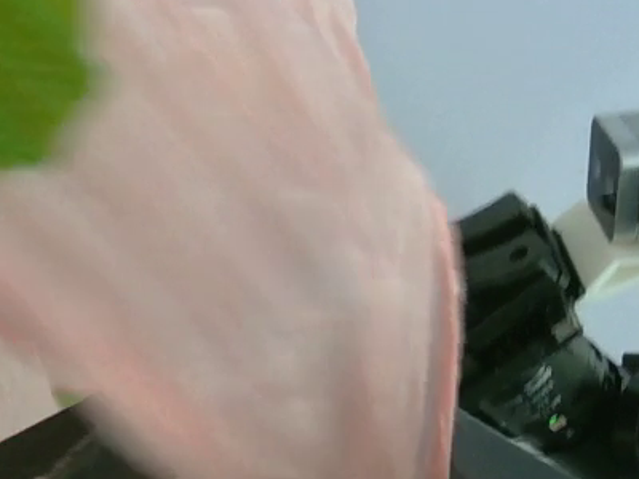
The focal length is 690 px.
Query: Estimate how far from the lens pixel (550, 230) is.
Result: Maybe 299 millimeters.
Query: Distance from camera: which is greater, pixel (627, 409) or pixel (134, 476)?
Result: I'd go with pixel (627, 409).
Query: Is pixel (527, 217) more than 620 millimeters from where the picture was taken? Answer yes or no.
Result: No
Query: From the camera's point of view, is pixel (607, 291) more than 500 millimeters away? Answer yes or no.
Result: No
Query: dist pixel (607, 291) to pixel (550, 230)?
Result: About 35 millimeters apart.
